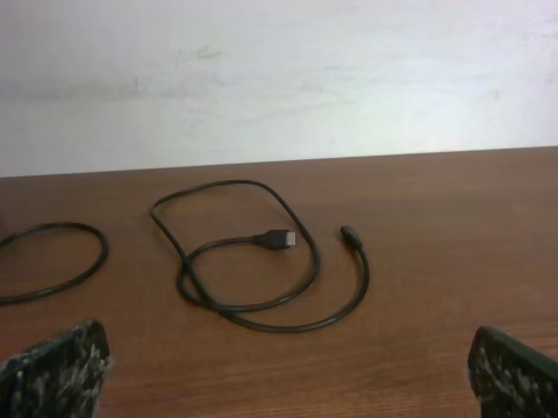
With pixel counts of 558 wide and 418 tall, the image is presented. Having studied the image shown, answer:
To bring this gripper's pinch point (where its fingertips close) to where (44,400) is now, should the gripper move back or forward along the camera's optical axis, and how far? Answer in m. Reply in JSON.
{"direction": "back", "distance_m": 0.022}

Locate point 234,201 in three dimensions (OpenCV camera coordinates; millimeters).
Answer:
(-61, -10, 525)

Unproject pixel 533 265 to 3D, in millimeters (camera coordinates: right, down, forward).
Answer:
(265, 59, 378)

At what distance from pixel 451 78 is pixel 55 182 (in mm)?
642

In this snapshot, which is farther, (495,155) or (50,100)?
(495,155)

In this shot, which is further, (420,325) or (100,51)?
(100,51)

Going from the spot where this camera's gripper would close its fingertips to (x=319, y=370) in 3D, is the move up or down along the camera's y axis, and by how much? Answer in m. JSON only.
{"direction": "down", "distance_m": 0.090}

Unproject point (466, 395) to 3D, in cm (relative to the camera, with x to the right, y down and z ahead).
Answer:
(13.5, 13.4, 26.2)

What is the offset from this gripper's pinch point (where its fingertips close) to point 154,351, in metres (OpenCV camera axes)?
(-0.105, 0.082, 0.215)

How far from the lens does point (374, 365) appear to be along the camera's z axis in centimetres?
28.8

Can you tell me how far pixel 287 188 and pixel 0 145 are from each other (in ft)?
1.480

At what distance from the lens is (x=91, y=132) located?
0.598 m

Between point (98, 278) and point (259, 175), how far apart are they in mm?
280

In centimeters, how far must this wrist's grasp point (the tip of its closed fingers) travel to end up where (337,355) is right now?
22.3

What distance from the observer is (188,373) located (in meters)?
0.291

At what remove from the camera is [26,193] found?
0.570 m

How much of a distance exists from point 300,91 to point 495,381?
1.792 feet

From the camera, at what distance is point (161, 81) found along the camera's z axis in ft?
1.854

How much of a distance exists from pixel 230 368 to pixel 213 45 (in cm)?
44.1

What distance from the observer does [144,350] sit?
1.024ft

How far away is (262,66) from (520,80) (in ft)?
1.367

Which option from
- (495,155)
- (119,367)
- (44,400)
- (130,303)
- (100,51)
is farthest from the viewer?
(495,155)

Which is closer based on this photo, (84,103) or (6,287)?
(6,287)

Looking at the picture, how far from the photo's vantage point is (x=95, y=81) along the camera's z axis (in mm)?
560

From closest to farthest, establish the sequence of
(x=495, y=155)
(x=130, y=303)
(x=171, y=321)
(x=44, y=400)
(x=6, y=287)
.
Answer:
(x=44, y=400), (x=171, y=321), (x=130, y=303), (x=6, y=287), (x=495, y=155)

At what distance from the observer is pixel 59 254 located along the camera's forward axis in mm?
433

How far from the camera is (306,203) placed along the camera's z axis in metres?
0.510
